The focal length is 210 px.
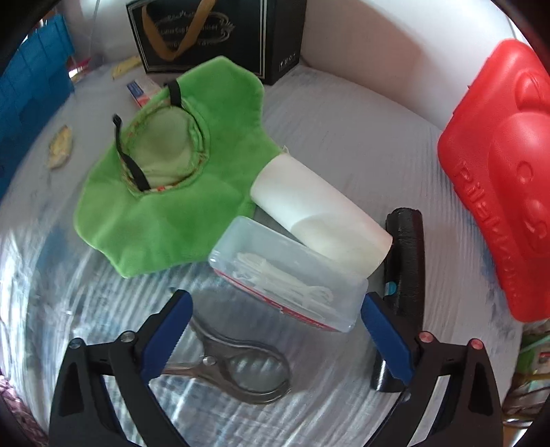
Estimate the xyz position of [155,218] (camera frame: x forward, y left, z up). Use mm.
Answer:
(143, 91, 11)

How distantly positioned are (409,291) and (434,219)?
0.350 ft

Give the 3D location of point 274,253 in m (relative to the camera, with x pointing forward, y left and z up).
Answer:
(0.105, 0.000, -0.010)

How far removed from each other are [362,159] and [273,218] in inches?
4.81

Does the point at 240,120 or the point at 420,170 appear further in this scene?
the point at 420,170

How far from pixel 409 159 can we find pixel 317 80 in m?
0.177

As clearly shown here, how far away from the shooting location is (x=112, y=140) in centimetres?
20.1

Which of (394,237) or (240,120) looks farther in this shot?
(240,120)

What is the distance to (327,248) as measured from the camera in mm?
131

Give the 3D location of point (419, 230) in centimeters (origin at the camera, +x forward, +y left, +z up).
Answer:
(14.4, -11.8, 0.2)

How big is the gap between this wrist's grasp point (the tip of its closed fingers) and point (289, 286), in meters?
0.032

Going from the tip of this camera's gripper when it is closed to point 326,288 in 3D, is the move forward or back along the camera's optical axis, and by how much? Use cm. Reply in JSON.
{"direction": "back", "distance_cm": 2.9}

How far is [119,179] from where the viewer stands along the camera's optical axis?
150 mm

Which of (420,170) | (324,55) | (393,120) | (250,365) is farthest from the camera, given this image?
(324,55)

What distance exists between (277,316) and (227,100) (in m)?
0.188

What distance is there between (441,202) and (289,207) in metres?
0.194

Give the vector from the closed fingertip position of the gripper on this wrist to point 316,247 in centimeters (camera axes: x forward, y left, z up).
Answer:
(0.8, -2.6, 2.7)

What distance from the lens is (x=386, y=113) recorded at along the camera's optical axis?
0.782 feet

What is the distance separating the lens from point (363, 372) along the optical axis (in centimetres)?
13.1

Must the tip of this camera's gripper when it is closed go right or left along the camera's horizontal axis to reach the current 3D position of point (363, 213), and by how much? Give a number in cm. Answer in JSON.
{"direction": "right", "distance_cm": 5.8}

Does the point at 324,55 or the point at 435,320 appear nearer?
the point at 435,320

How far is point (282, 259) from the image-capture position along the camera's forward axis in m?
0.104

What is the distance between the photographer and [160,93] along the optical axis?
0.140m

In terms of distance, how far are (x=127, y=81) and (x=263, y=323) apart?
0.486 metres

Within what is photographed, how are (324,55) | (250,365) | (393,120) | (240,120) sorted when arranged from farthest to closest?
(324,55)
(393,120)
(240,120)
(250,365)

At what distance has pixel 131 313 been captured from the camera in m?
0.137

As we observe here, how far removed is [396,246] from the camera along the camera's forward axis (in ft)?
0.478
